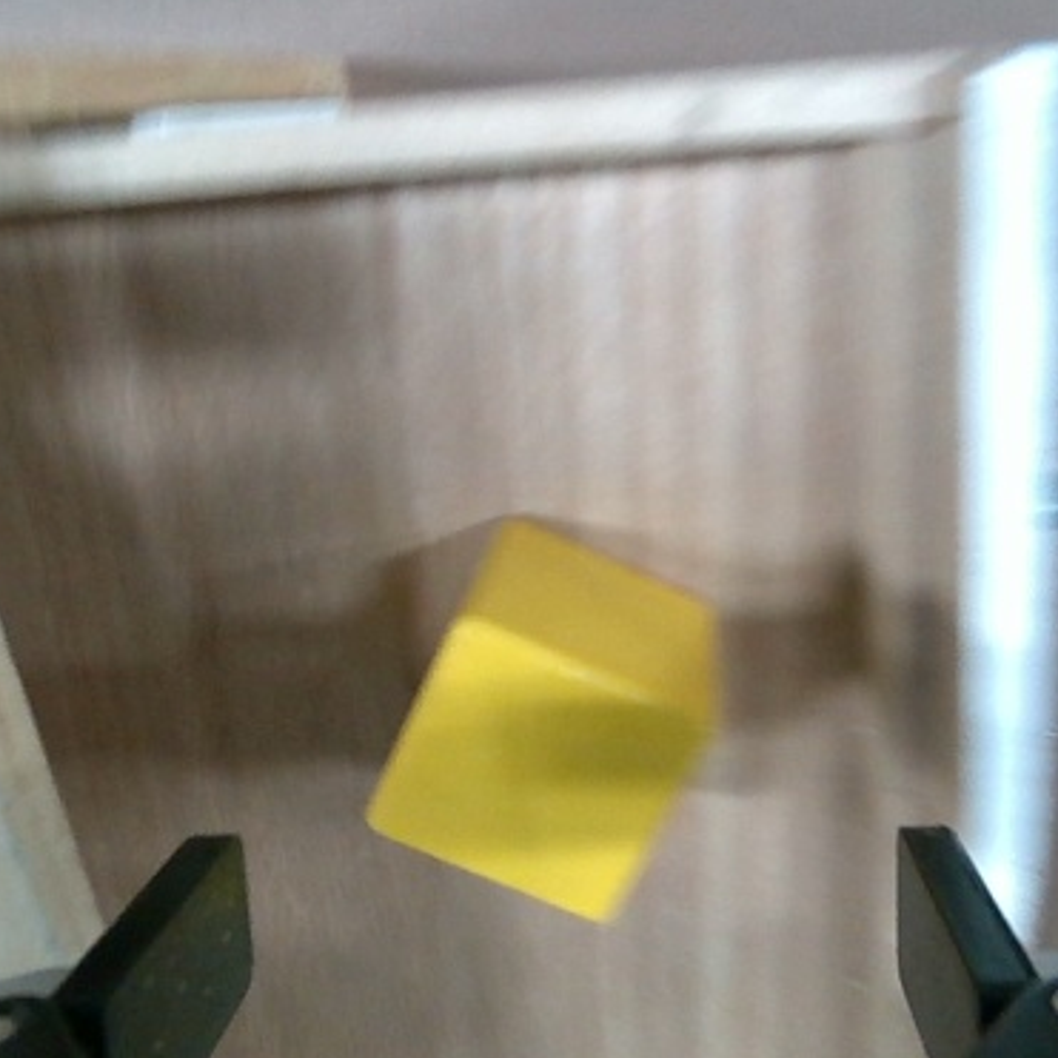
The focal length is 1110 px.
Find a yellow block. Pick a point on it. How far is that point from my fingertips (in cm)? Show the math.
Where the fingertips would meet: at (573, 848), depth: about 16.4 cm
Yellow block: at (548, 720), depth: about 18.4 cm
Ahead = object depth - fingertip depth = 18.4 - 16.4 = 2.0 cm
Right of the fingertips: about -0.5 cm
Down from the fingertips: about -1.4 cm
Total distance = sqrt(ahead^2 + right^2 + down^2) = sqrt(2.0^2 + (-0.5)^2 + (-1.4)^2) = 2.5 cm
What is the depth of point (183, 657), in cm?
22.7
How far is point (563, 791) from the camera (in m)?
0.19
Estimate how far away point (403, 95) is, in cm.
32.8
